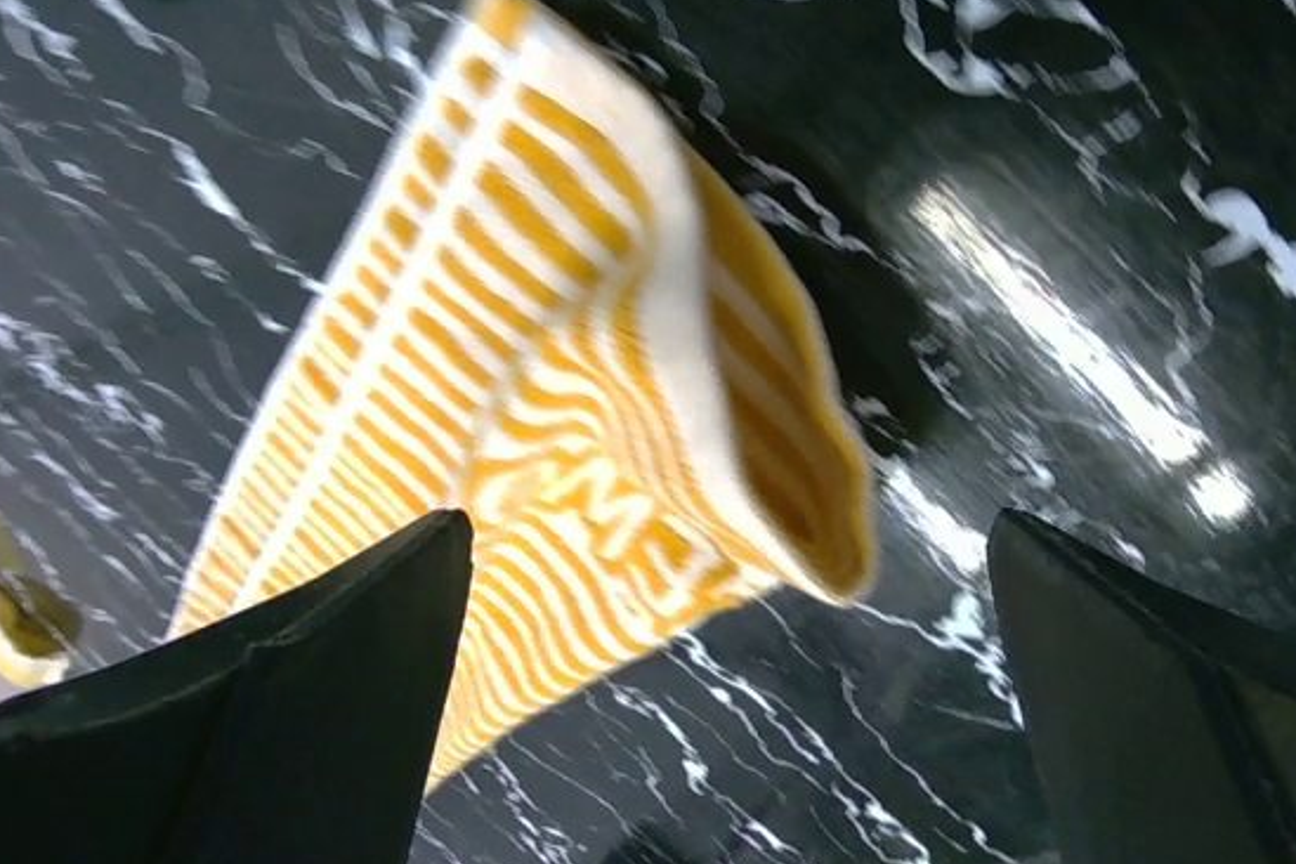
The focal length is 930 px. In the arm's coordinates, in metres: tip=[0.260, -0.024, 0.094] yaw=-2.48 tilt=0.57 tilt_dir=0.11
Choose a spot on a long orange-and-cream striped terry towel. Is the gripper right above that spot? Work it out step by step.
Long orange-and-cream striped terry towel: pixel (558, 341)
Spot straight below the gripper: (911, 310)
Offset right in the image ≈ -0.092 m
Offset up in the image ≈ -0.024 m
Image right, in the arm's axes = (cos(yaw), sin(yaw)) = (cos(-2.48), sin(-2.48)) = (-0.789, -0.614)
Image up, in the arm's axes = (-sin(yaw), cos(yaw)) = (0.614, -0.789)
Move = offset right × image right + offset up × image up = -0.092 × (-0.789, -0.614) + (-0.024) × (0.614, -0.789) = (0.058, 0.075) m
Goal = tip + move = (0.260, -0.024) + (0.058, 0.075) = (0.318, 0.051) m
Length of the move = √(0.058² + 0.075²) = 0.095 m
Lined up (within 0.02 m)? 0.095 ≥ 0.02, so no
